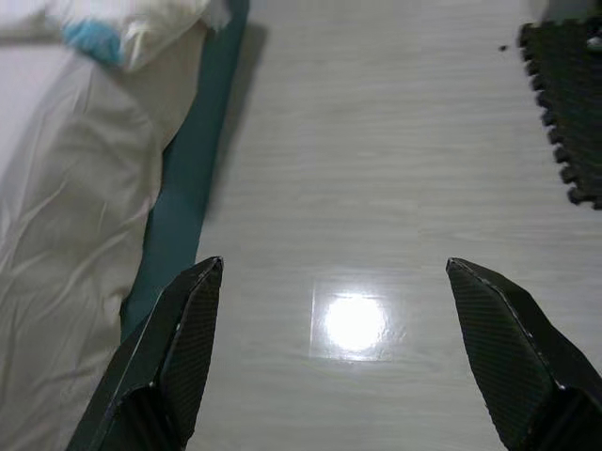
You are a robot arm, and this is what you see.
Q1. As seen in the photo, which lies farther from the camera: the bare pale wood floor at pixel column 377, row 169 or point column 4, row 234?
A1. the bare pale wood floor at pixel column 377, row 169

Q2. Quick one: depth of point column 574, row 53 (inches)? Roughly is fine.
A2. 41 in

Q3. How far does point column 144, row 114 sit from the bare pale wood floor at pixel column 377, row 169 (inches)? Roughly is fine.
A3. 22 in

